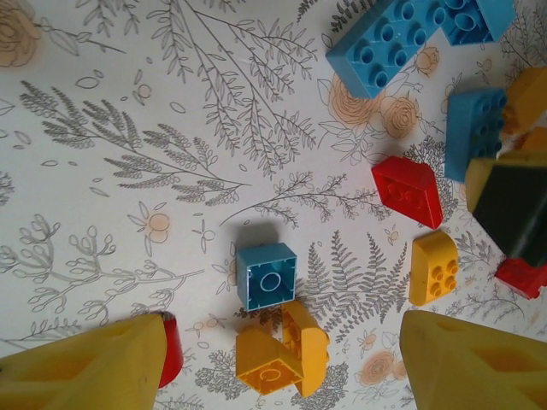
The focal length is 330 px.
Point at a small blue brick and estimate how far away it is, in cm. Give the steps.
Pixel: (267, 268)
Endpoints: (264, 245), (269, 305)
Apparent span = √((269 - 264)² + (305 - 245)²) = 60 px
Real span ≈ 3.6 cm
Distance = focal length · real span / apparent span = 330 · 3.6 / 60 = 19.8 cm
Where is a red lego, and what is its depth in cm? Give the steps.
Pixel: (405, 181)
Endpoints: (372, 168), (439, 201)
Apparent span = √((439 - 372)² + (201 - 168)²) = 75 px
Real span ≈ 4.8 cm
Distance = focal length · real span / apparent span = 330 · 4.8 / 75 = 21.1 cm
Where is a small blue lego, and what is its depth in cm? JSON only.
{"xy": [475, 21], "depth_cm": 19.3}
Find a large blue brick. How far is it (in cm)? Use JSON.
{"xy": [396, 27], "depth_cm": 17.6}
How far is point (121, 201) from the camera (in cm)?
16.9
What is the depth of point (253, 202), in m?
0.200
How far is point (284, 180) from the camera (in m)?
0.203
